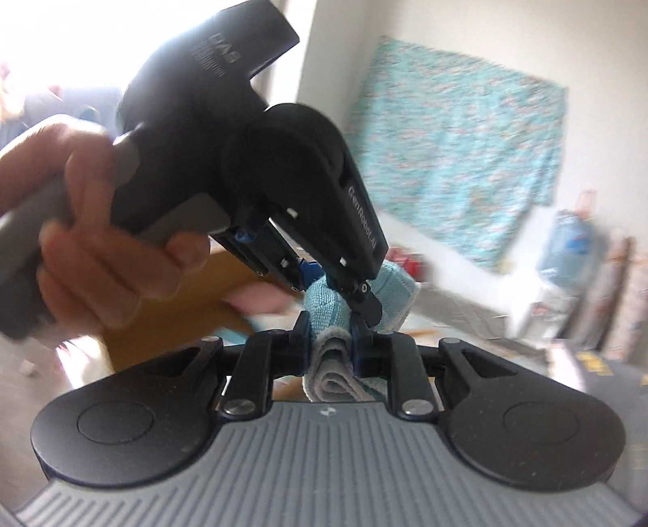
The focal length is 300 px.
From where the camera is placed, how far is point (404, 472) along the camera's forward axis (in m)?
0.04

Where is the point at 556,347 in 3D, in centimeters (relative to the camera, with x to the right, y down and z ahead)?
(49.4, 20.6, 50.7)

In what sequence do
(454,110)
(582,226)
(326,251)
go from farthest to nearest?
(454,110), (582,226), (326,251)

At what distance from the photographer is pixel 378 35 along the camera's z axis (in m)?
1.82

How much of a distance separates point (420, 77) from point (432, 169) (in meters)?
0.64

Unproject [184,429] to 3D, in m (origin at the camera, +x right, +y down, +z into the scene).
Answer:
(-0.029, 0.035, 0.049)

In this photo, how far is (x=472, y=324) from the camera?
1587 millimetres

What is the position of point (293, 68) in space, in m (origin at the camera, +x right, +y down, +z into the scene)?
(-0.213, -1.075, 1.546)

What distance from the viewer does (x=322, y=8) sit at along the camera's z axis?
143.1 cm

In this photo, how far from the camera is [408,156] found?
1867mm

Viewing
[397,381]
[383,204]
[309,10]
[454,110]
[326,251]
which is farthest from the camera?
[383,204]

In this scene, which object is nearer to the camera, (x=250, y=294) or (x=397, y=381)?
(x=397, y=381)

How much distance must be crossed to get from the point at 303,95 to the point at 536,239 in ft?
5.31

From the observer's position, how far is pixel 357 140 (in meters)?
2.04

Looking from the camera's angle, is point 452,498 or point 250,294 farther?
point 250,294

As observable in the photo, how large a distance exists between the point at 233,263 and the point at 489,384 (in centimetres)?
53.7

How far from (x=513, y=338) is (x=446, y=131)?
130.8cm

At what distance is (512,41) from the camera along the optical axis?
4.268 feet

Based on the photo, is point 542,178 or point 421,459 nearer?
point 421,459

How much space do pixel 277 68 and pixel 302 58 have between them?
7.46 inches

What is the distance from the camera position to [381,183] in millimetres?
2008

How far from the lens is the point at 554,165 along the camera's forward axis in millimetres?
1358

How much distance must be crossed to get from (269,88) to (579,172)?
1.92 meters
